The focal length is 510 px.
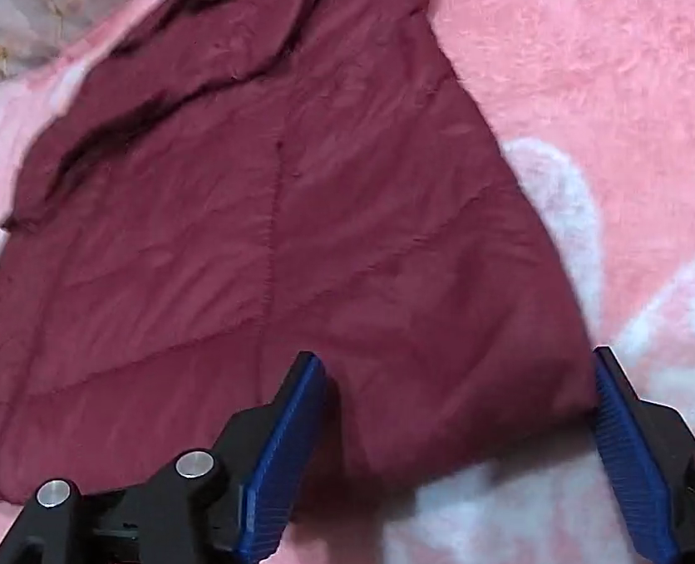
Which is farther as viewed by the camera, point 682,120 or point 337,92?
point 337,92

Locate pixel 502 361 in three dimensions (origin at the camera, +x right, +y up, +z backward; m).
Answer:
(0.032, -0.017, -0.103)

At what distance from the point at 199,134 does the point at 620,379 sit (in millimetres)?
235

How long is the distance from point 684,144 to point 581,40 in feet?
0.220

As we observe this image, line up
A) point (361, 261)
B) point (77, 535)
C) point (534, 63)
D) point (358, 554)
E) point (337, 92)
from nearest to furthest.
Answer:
point (77, 535)
point (358, 554)
point (361, 261)
point (534, 63)
point (337, 92)

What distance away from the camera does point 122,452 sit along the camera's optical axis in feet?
0.491

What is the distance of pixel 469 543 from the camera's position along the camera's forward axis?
0.107m

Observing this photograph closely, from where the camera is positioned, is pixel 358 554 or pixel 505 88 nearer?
pixel 358 554

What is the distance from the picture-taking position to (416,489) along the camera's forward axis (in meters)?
0.121

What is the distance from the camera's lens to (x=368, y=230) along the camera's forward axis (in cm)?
15.2

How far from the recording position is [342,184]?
0.171 meters

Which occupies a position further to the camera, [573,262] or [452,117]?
[452,117]

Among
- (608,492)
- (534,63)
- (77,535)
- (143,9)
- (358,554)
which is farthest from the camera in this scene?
(143,9)

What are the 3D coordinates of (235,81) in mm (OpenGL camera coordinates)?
(-65, 108, -265)

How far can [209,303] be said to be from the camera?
0.579 ft

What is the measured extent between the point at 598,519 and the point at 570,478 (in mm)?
12

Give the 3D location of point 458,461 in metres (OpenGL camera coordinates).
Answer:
(0.023, -0.041, -0.109)

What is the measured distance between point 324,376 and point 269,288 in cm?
4.9

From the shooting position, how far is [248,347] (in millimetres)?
148

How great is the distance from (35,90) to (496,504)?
0.913 metres

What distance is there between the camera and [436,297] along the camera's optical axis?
123 millimetres

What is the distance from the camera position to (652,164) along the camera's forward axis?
122mm

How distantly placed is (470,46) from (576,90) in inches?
2.46
